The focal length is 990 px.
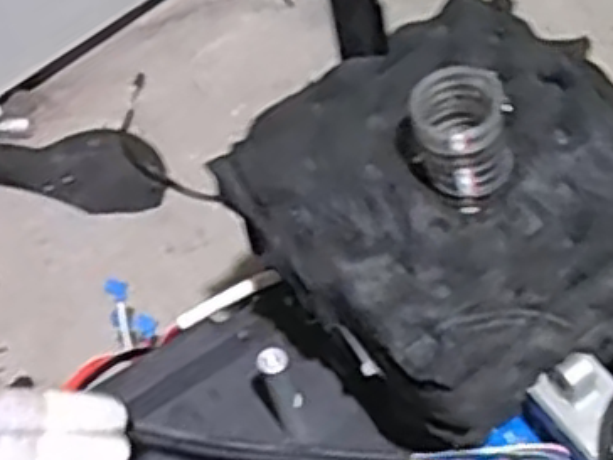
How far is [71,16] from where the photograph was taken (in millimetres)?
986

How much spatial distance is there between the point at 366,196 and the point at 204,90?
19.95 inches

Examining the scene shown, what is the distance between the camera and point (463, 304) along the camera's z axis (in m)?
0.466

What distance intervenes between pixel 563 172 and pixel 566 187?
0.010 m

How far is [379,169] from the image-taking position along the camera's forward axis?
518 mm

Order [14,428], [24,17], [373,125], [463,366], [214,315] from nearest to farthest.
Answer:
[14,428], [463,366], [373,125], [214,315], [24,17]

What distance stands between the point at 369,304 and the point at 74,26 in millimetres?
614

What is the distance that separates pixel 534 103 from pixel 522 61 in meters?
0.028

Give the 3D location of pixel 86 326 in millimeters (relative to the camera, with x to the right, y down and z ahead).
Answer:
(-180, 81, 845)

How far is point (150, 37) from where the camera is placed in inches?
40.77

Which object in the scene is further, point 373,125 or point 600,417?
point 373,125

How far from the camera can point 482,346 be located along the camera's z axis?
45.4 cm

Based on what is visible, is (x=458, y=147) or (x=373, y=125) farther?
(x=373, y=125)

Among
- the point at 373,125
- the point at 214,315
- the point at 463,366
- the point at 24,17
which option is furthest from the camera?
the point at 24,17

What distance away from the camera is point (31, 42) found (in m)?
0.974

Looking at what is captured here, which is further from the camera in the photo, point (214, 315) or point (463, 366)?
point (214, 315)

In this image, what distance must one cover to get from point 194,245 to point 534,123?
424mm

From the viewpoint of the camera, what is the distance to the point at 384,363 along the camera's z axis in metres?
0.475

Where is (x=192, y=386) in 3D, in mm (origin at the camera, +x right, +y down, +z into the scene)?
(-71, 99, 629)

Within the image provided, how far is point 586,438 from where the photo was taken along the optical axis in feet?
1.567

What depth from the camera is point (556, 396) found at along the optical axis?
48.2cm

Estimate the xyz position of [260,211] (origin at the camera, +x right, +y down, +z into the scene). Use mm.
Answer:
(-23, -9, 522)

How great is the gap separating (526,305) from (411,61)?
0.524ft
